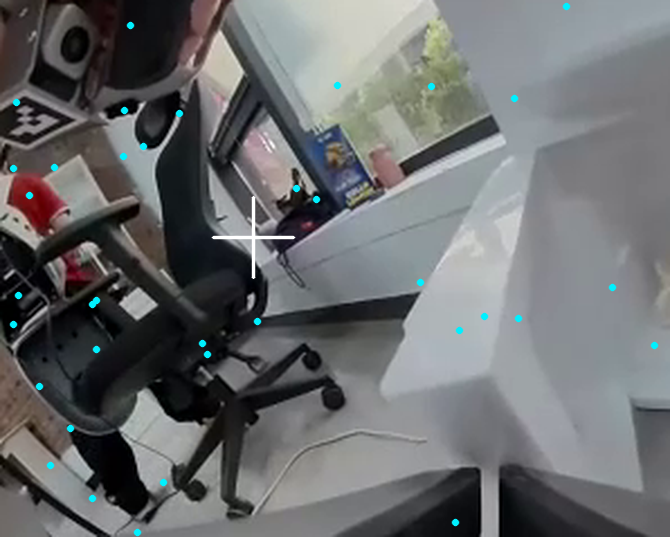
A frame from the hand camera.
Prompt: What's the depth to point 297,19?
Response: 122 centimeters.

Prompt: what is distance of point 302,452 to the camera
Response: 90 centimeters.

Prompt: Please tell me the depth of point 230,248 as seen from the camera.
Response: 96 centimeters.

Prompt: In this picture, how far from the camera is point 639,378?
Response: 32 centimeters.

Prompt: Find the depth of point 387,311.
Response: 122 centimeters.

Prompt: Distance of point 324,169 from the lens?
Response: 121 centimeters.

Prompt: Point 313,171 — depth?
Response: 149 centimeters.

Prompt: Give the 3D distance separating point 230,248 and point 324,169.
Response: 44 centimeters.

